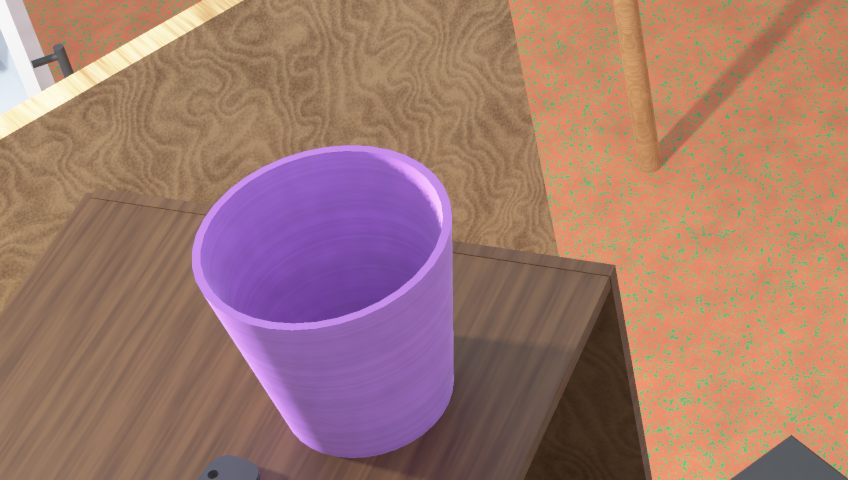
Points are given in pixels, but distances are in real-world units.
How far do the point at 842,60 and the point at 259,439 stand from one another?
1.993m

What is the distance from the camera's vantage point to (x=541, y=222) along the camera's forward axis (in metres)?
1.491

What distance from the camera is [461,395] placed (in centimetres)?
72.7

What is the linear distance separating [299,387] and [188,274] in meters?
0.131

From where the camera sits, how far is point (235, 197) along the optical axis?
2.324ft

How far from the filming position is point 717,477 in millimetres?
2167

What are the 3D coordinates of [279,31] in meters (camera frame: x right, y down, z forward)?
(-0.088, -0.126, 1.261)

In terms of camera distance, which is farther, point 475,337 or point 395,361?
point 475,337

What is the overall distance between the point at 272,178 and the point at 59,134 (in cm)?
51.4

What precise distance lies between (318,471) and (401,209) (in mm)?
94

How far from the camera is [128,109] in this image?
122.2 cm

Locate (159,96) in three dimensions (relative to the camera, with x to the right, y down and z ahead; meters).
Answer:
(-0.157, -0.085, 1.231)

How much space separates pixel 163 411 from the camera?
2.454 feet

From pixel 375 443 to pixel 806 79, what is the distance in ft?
6.473

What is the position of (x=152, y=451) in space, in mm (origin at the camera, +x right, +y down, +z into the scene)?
(-96, 75, 735)

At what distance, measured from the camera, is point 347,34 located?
129.5cm

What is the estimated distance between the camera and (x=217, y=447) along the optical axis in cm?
73.0

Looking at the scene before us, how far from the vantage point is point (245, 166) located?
1.298 metres

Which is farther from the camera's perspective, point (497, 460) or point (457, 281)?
point (457, 281)

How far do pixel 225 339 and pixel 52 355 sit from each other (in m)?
0.067
